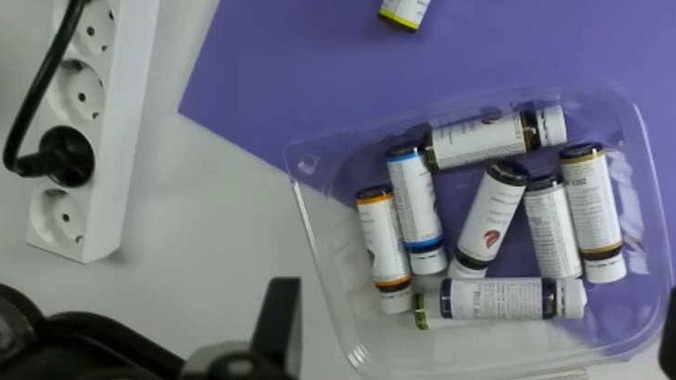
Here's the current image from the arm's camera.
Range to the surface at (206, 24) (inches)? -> 17 inches.
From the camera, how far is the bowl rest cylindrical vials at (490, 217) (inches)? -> 15 inches.
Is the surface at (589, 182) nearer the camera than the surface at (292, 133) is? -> Yep.
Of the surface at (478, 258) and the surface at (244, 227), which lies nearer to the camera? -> The surface at (478, 258).
